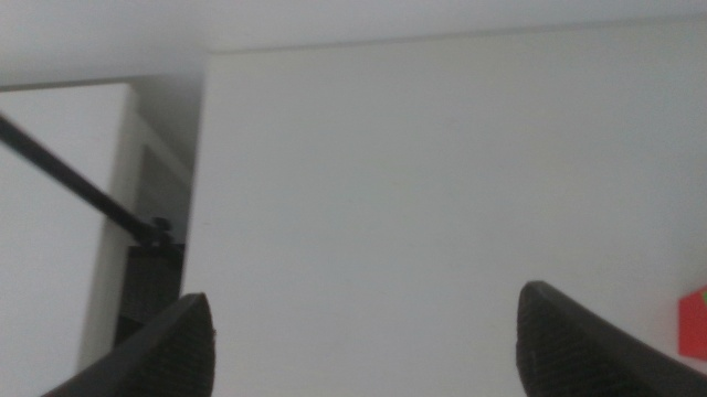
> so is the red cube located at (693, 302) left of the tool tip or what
no
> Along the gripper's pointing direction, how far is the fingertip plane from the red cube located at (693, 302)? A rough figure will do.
0.27 metres
